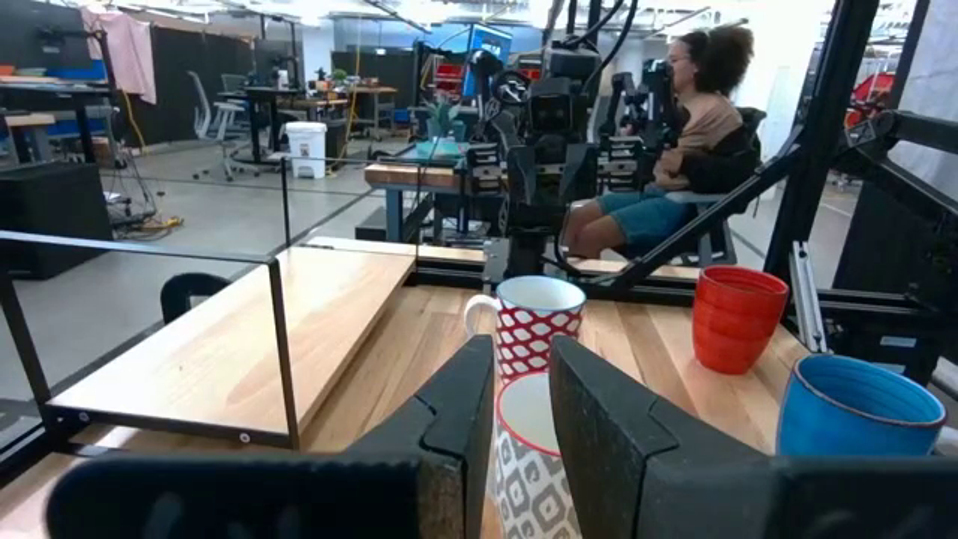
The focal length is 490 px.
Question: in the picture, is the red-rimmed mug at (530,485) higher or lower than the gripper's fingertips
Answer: lower

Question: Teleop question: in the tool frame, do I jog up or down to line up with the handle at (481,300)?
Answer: down

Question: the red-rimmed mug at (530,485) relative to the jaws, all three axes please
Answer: 0.017 m right, 0.151 m down, 0.119 m forward

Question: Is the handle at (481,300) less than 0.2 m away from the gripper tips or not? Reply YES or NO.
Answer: NO

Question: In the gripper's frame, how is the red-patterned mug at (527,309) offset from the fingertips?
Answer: 0.029 m right, 0.121 m down, 0.298 m forward

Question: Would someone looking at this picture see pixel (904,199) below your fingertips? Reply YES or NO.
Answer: NO

